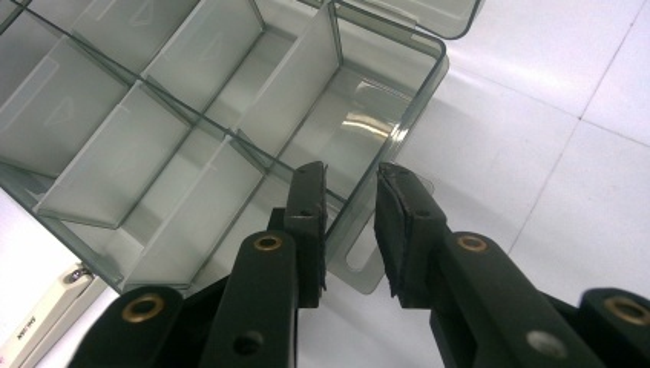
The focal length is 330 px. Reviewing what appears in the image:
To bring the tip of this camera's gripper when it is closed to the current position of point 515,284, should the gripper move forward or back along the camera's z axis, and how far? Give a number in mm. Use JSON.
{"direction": "back", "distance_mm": 55}

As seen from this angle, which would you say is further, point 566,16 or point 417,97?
point 566,16

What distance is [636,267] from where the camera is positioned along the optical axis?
122 millimetres

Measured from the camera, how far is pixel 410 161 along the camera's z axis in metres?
0.146

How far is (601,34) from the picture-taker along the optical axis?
148mm

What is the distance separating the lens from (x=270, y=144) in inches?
5.69

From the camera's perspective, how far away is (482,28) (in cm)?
15.8

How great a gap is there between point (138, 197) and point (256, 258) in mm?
123

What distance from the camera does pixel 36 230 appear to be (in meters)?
0.167

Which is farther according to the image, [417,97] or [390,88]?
[390,88]

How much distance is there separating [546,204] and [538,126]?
34mm

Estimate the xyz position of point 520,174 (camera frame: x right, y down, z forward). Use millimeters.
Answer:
(81, -4, 138)

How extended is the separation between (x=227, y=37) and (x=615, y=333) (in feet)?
0.549

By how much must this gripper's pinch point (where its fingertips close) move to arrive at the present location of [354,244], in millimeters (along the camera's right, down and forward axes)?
(4, 19, 28)

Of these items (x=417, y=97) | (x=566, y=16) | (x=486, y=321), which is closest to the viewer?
(x=486, y=321)

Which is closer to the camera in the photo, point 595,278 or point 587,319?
point 587,319

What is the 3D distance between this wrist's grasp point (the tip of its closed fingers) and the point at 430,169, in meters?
0.050

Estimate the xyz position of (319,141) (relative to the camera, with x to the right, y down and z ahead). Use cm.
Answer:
(-0.2, -1.9, 15.5)

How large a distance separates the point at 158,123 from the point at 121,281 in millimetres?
71

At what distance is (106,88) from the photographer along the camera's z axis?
170 mm

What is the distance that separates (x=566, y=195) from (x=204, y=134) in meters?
0.162

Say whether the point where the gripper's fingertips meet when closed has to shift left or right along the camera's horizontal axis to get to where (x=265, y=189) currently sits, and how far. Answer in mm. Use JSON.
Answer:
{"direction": "left", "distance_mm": 35}

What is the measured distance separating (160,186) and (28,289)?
0.261 ft

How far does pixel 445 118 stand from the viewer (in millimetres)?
149

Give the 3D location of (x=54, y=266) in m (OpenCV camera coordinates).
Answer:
(-0.131, 0.040, 0.160)

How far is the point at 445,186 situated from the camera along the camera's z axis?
14.1 cm

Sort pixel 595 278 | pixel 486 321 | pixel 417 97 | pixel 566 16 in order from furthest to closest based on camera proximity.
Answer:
pixel 566 16, pixel 595 278, pixel 417 97, pixel 486 321
